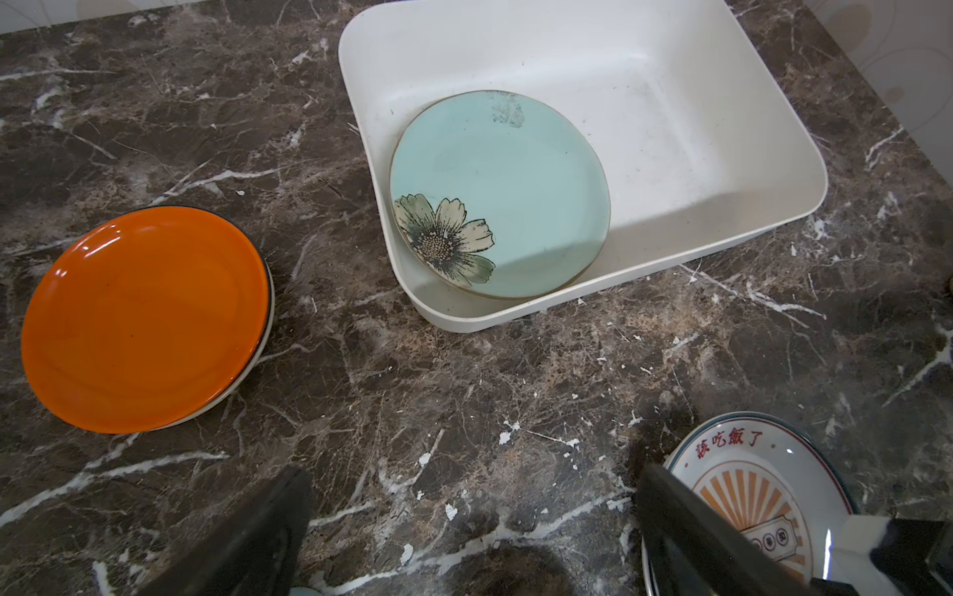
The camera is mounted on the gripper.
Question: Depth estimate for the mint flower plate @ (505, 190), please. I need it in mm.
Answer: 305

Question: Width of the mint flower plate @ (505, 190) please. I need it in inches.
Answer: 7.5

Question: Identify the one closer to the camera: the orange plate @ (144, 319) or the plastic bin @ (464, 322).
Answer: plastic bin

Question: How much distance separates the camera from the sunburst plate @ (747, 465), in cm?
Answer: 26.6

